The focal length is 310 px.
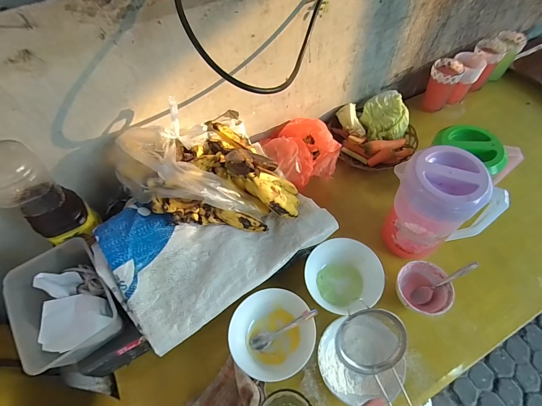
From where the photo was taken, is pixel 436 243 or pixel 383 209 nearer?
pixel 436 243

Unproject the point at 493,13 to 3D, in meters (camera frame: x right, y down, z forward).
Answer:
(0.605, -0.515, 0.788)

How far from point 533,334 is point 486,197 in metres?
1.177

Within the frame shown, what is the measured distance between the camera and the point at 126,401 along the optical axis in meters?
0.519

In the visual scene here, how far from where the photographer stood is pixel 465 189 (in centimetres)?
44.6

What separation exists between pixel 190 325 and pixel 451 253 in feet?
1.737

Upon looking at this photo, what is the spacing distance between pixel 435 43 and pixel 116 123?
0.789 meters

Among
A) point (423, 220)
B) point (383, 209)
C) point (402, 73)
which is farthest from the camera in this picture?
point (402, 73)

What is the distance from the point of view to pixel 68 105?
0.478 metres

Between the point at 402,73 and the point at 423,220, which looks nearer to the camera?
the point at 423,220

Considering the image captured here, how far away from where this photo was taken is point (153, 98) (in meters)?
0.530

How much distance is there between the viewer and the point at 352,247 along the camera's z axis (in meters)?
0.599

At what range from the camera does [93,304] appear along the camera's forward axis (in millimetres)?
489

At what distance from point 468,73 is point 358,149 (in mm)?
354

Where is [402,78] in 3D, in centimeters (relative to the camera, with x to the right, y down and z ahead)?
(36.3, -34.2, 81.7)

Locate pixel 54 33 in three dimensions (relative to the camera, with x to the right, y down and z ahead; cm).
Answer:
(-27.7, -21.9, 41.4)

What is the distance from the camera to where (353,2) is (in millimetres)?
572

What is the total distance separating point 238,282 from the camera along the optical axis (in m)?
0.479

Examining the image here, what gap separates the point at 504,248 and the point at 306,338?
18.24 inches

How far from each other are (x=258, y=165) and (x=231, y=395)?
15.24 inches

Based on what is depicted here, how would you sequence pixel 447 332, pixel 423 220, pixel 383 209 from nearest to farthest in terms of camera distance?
pixel 423 220 → pixel 447 332 → pixel 383 209

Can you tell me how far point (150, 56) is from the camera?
1.564 feet

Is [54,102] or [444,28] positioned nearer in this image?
[54,102]
